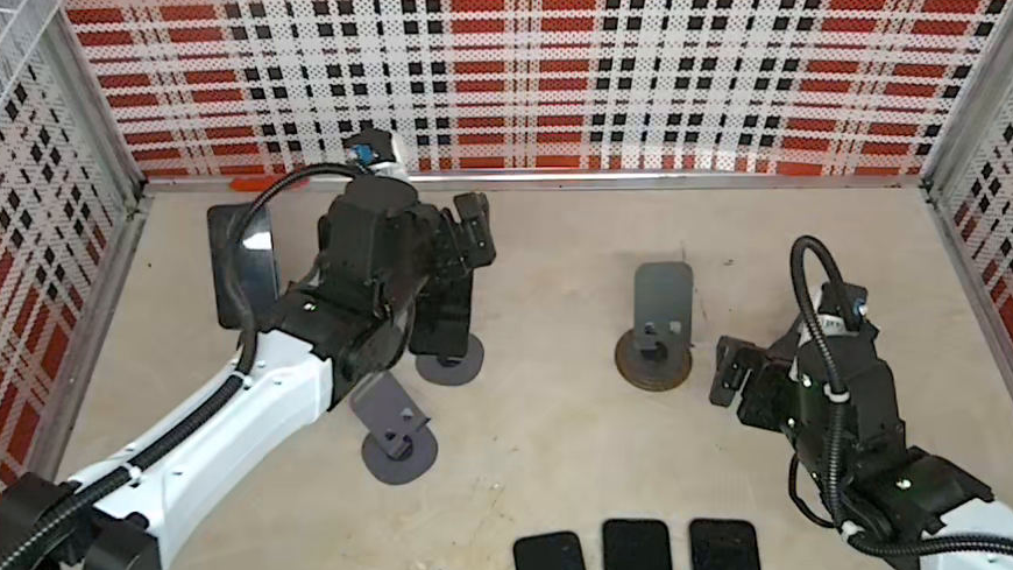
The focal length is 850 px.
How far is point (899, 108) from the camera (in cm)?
119.0
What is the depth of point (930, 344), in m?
1.054
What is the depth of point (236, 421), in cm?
52.7
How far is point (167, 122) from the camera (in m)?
1.196
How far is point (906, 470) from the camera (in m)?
0.621
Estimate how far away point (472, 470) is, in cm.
95.5
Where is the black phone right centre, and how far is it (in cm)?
(638, 556), 87.7 cm
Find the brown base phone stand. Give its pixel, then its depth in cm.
(657, 353), 103.0 cm
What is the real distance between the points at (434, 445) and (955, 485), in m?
0.544
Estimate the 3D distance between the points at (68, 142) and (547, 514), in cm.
78.6
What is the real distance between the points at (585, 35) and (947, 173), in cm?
56.7
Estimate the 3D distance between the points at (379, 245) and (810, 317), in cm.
31.9
